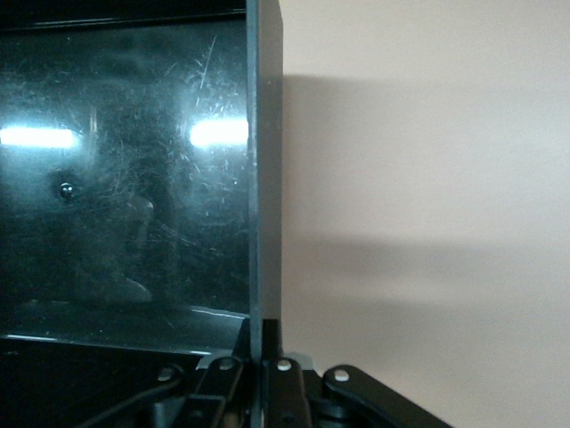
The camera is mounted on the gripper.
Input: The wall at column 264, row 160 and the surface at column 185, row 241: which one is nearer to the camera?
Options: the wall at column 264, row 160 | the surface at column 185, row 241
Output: the wall at column 264, row 160
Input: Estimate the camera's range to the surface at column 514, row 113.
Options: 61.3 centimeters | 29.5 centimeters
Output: 29.5 centimeters
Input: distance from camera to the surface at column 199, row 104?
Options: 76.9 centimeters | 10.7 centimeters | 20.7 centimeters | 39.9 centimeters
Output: 20.7 centimeters
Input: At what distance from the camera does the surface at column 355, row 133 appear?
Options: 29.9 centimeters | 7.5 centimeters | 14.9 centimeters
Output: 29.9 centimeters
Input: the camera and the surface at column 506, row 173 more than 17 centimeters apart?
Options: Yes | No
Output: Yes
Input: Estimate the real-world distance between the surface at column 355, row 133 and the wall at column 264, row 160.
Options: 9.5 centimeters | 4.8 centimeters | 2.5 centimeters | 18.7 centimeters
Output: 18.7 centimeters
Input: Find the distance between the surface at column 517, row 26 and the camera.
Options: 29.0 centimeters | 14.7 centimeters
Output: 29.0 centimeters
